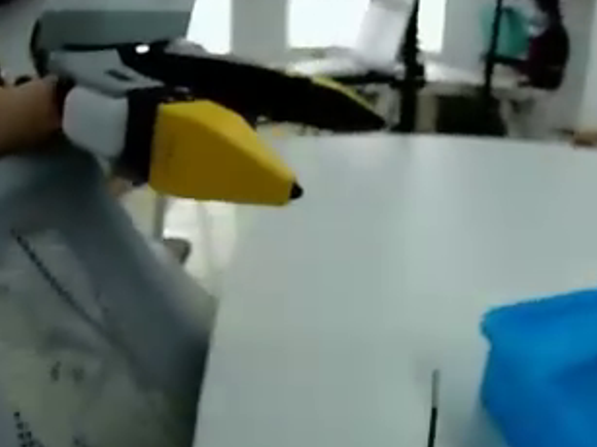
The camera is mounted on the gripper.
The camera sees the surface at (395, 144) at a depth of 65.4 centimeters.
Judging by eye, the surface at (448, 424) is 17.5 centimeters from the camera.
How much farther the surface at (526, 103) is than the surface at (485, 446) from the camera: 182.8 centimeters.
Of the surface at (485, 88) and the surface at (539, 389), the more distant from the viewpoint is the surface at (485, 88).
Along the camera's viewing axis, the surface at (378, 160) is 57.4 centimeters out.
